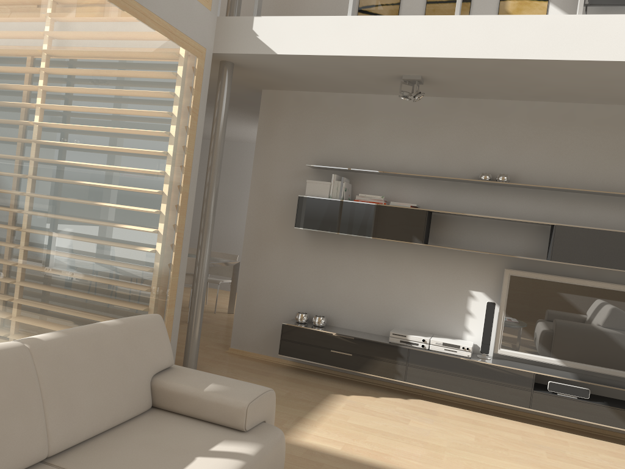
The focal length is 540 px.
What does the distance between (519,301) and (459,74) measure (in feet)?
6.39

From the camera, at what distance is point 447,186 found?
489 cm

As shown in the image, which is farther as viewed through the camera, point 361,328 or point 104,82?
point 361,328

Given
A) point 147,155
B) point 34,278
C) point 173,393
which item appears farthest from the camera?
point 147,155

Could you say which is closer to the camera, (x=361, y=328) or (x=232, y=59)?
(x=232, y=59)

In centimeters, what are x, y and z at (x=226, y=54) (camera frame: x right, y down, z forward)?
(-70, -147, 442)

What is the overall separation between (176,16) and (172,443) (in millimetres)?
2993

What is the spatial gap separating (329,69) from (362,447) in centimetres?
293

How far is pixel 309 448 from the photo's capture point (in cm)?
343

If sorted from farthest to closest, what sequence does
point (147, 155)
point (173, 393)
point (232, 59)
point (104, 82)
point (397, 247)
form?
point (397, 247) → point (232, 59) → point (147, 155) → point (104, 82) → point (173, 393)

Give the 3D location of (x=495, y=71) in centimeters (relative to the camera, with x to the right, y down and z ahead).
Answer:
(135, -120, 400)

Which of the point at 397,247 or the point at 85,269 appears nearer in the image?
the point at 85,269

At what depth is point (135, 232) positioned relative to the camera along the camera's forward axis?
380 cm

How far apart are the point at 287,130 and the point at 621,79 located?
290 centimetres

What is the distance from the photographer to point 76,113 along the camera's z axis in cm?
316

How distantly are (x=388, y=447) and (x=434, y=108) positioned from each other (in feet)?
9.69

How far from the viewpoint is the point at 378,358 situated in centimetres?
476

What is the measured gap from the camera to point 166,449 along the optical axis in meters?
2.22

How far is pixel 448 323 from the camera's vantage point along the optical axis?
4.85m

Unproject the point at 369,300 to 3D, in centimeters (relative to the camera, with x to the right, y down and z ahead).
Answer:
(54, 62, 509)

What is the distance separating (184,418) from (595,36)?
3406mm

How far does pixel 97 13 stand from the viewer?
10.5ft

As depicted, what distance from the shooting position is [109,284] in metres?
3.62
